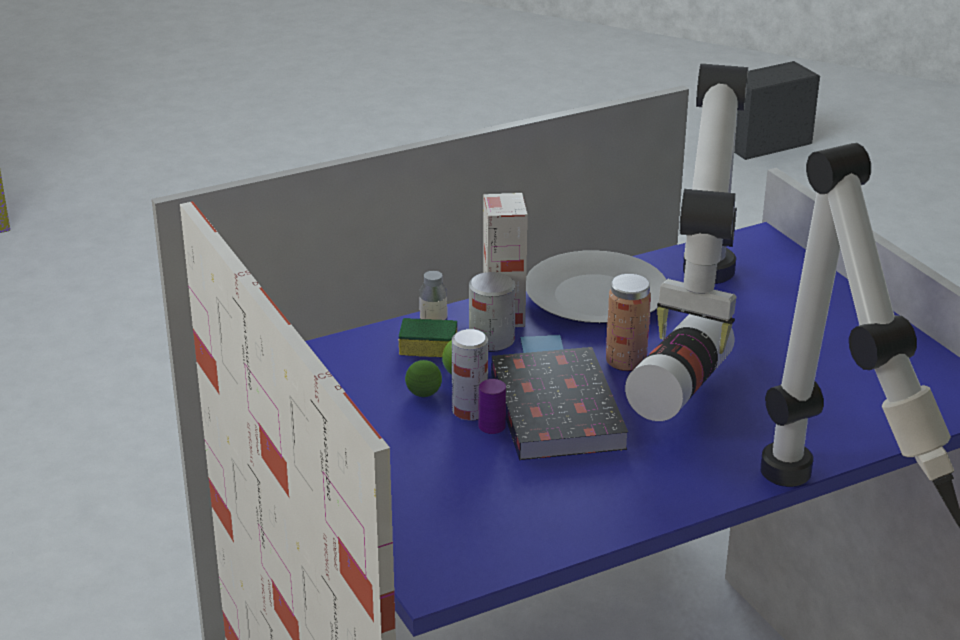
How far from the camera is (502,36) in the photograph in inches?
240.78

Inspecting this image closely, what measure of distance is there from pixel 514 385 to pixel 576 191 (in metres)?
0.775

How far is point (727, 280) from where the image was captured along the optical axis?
2794mm

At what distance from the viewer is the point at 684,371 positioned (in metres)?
2.338

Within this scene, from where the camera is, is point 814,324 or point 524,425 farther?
point 524,425

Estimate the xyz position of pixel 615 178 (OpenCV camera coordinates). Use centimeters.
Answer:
(26.5, -27.7, 317.2)

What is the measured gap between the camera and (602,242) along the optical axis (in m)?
3.234

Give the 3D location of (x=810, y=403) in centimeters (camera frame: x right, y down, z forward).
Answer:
(45.7, 11.5, 224.0)

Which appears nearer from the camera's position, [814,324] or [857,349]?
[857,349]

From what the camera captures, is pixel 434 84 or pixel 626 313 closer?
pixel 626 313

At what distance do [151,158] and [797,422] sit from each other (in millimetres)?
3369

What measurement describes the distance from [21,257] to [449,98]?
166.0 cm

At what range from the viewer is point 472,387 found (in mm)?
2401

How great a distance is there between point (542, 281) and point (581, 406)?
1.342 feet

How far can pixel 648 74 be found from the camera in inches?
228.49

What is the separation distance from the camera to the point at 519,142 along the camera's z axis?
302.3 centimetres

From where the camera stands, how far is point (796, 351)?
2193mm
